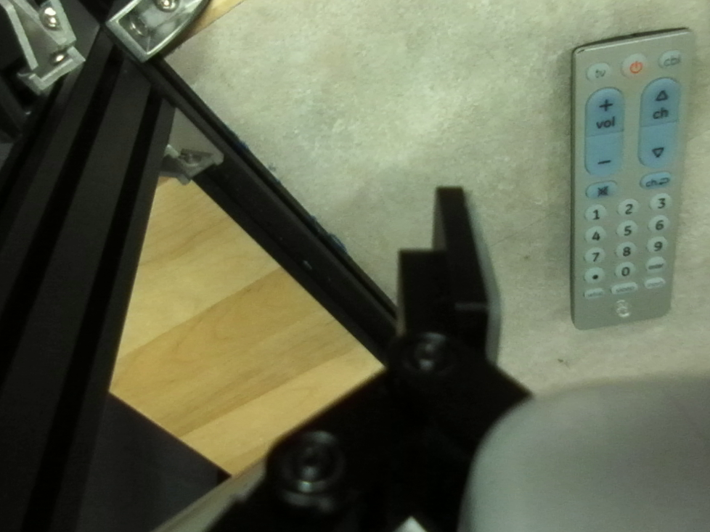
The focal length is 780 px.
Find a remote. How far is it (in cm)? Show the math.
Location: (631, 180)
Edge pixels: (571, 178), (681, 179)
Size in pixels = sqrt((681 - 571)^2 + (179 - 178)^2) = 110 px
Actual size ≈ 4.9 cm
Depth = focal length * actual size / size in pixels = 780 * 4.9 / 110 = 34.7 cm
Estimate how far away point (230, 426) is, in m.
0.448
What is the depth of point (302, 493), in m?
0.092
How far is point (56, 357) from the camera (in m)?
0.176
